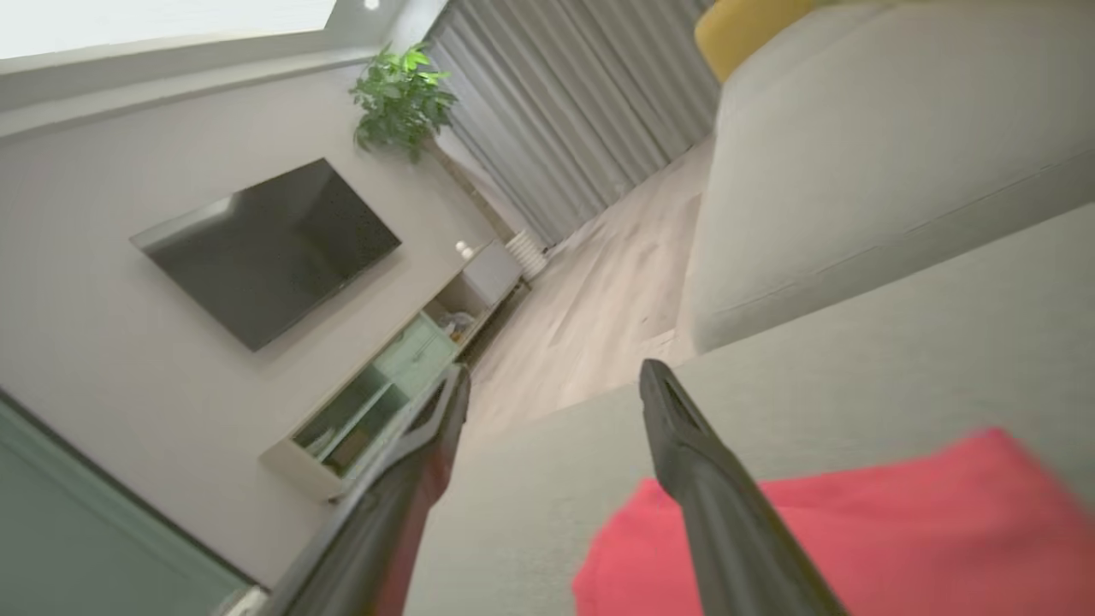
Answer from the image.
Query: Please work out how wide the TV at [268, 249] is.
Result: 71 cm
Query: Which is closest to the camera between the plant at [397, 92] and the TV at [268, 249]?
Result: the TV
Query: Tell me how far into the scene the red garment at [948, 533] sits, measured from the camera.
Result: 13 cm
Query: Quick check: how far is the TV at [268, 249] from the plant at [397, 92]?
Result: 143 cm
